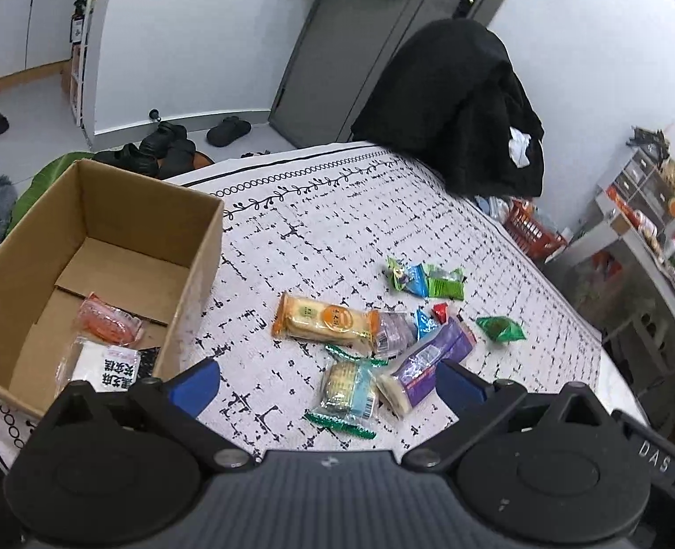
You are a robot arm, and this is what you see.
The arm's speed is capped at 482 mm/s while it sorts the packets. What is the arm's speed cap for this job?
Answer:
The arm's speed is capped at 482 mm/s.
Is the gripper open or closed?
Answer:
Open
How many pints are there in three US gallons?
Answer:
There are 24 US pints in three US gallons.
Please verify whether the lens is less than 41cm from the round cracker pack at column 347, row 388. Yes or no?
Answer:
yes
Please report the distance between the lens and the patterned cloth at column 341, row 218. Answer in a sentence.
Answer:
I'd estimate 44.6cm.
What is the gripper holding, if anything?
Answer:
Nothing
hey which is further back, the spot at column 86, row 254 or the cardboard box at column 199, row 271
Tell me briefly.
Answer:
The spot at column 86, row 254, I'd say.
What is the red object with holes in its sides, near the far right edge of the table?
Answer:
Basket
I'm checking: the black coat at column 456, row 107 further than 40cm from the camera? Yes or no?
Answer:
yes
